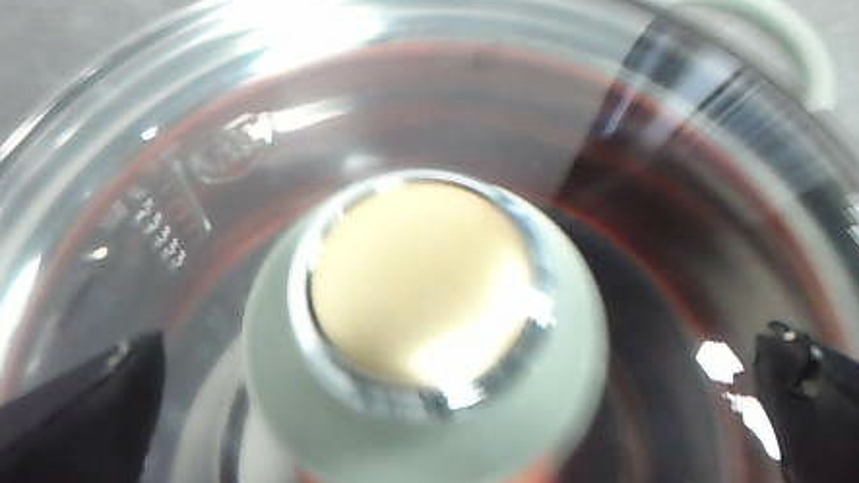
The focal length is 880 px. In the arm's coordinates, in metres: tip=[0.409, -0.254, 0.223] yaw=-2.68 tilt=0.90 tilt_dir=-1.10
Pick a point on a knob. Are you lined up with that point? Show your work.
Knob: pixel (425, 336)
Spot straight below the gripper: (465, 387)
Error right in the image ≈ -0.007 m
Error up in the image ≈ 0.008 m
Image right, in the arm's axes = (cos(yaw), sin(yaw)) = (cos(-2.68), sin(-2.68)) = (-0.895, -0.445)
Image up, in the arm's axes = (-sin(yaw), cos(yaw)) = (0.445, -0.895)
Move = error right · image right + error up · image up = -0.007 · (-0.895, -0.445) + 0.008 · (0.445, -0.895) = (0.010, -0.004) m
Target = tip + move = (0.409, -0.254) + (0.010, -0.004) = (0.419, -0.258) m
Distance to move = √(0.010² + (-0.004)²) = 0.011 m
Lined up (within 0.02 m)? 0.011 < 0.02, so yes
